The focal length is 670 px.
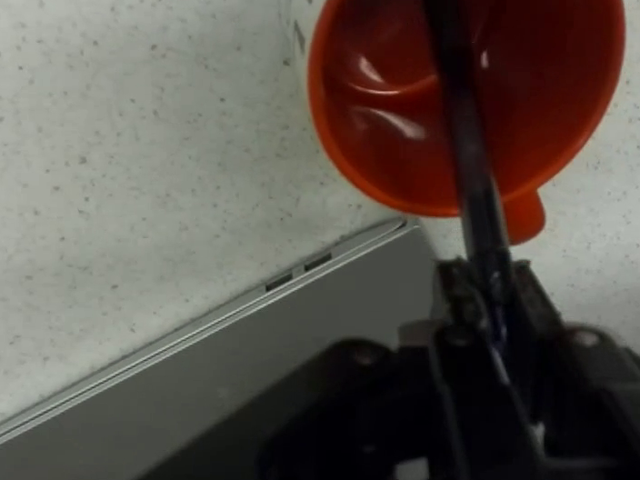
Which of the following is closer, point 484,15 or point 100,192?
point 484,15

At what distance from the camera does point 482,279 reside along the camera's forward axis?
16.2 cm

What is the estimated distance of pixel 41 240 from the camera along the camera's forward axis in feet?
0.94

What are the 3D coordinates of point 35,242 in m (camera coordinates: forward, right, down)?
(0.285, -0.118, 0.001)

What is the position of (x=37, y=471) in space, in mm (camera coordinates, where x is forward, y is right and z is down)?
(327, -133, 110)

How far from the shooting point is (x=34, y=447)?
319 mm

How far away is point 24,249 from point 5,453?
102mm

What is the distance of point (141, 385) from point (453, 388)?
23.1cm

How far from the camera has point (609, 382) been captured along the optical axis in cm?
10.7

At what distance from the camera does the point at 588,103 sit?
0.574ft

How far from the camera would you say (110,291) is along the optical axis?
302 mm

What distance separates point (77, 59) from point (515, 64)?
156 mm

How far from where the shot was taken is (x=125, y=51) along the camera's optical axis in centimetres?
24.9

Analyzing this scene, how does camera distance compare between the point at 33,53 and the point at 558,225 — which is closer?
the point at 33,53

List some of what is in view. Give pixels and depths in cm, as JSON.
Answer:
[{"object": "pen", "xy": [463, 106], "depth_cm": 17.5}]

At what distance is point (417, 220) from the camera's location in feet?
0.94

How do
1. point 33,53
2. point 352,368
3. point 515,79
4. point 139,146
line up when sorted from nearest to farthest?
point 352,368
point 515,79
point 33,53
point 139,146

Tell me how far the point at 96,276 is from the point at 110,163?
0.181 ft
